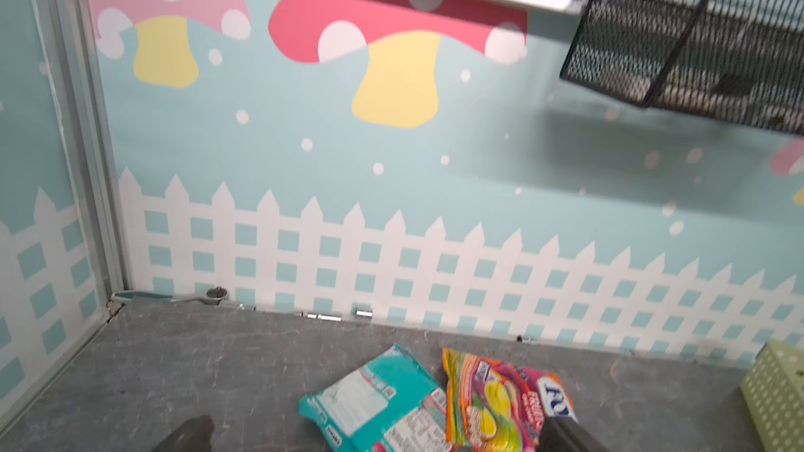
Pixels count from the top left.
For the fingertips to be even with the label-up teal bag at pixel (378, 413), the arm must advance 0.175 m.
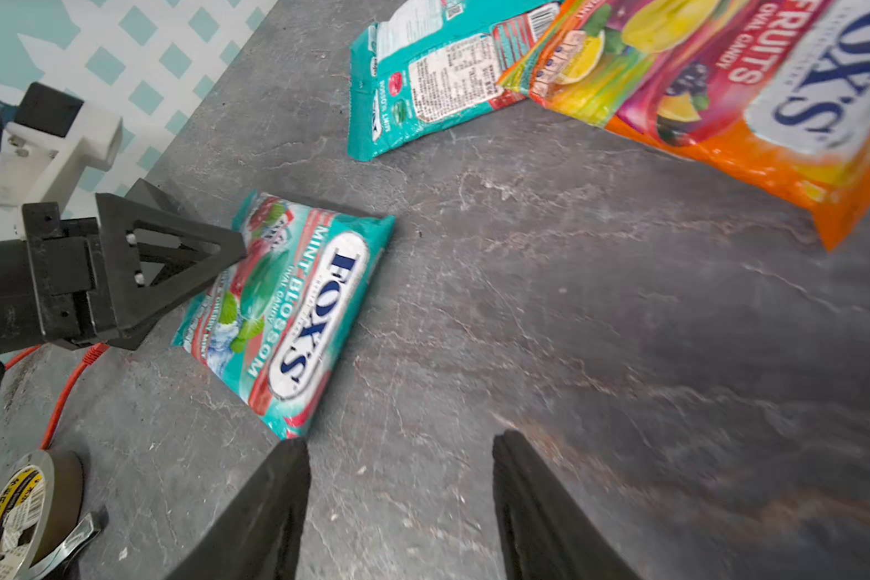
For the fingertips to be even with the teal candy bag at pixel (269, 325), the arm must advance 0.134 m.
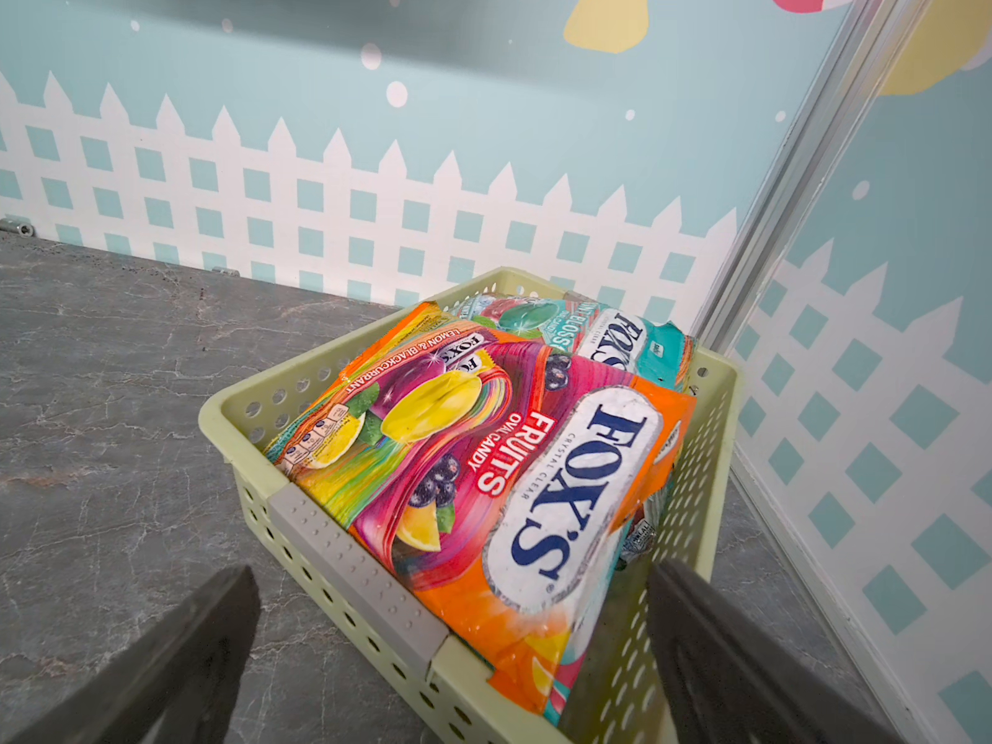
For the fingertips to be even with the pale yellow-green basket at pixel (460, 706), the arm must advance 0.005 m.
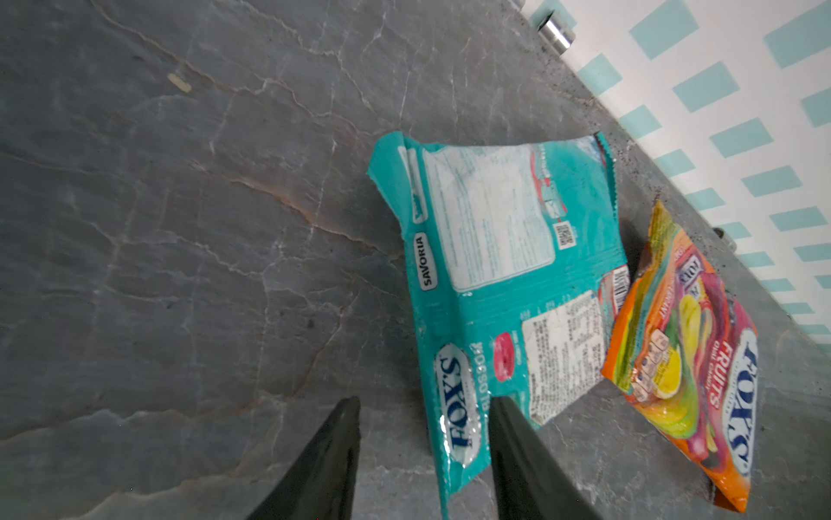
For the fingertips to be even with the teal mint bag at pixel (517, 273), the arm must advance 0.046 m.
